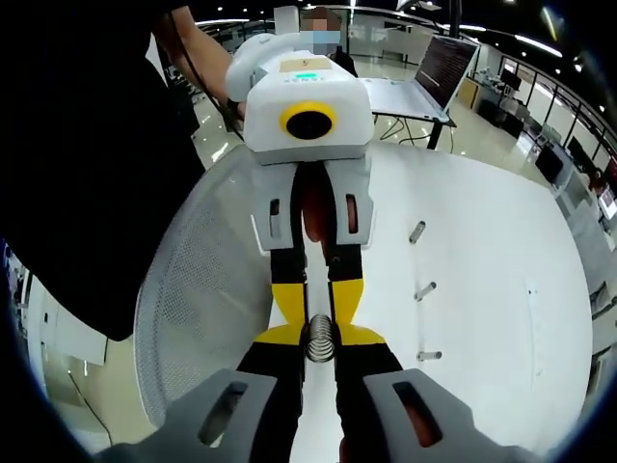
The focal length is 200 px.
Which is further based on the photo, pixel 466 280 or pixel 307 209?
pixel 466 280

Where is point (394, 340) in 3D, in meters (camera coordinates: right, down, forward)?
(0.122, 0.163, 0.273)

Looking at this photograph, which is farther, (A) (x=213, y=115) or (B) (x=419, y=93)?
(A) (x=213, y=115)

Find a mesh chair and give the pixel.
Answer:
[194,290]

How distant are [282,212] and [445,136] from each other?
2.91 metres

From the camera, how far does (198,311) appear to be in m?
0.26

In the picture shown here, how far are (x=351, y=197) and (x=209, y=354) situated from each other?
0.29 meters

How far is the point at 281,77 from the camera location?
0.249 feet

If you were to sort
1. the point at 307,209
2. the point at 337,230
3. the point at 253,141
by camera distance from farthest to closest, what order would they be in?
the point at 307,209
the point at 337,230
the point at 253,141

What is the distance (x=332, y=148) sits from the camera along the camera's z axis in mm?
114

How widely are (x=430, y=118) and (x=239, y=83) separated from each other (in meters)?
0.51

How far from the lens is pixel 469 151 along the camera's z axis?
1.91 metres

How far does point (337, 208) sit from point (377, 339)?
0.272 ft

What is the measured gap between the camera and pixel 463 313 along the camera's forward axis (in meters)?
0.28

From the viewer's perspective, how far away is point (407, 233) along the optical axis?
380 mm

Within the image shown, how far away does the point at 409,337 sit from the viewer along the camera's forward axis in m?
0.27

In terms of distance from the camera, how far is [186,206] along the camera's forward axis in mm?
243

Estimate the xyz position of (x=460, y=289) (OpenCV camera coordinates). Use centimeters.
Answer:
(27.1, 10.2, 30.6)
